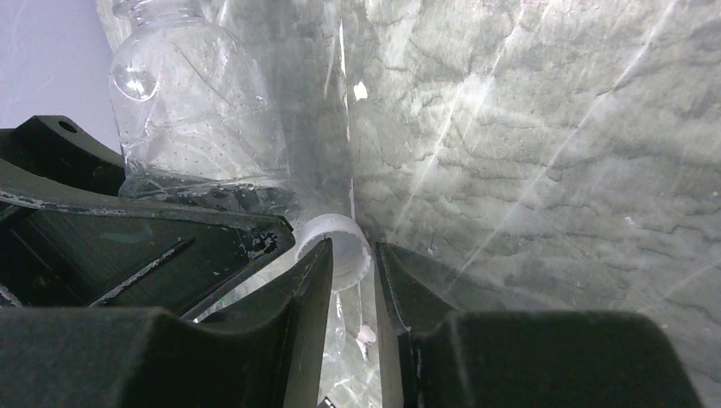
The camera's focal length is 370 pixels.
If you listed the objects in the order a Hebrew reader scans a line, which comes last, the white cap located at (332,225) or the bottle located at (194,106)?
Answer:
the bottle
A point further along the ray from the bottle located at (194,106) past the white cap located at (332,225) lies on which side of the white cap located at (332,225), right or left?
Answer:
right
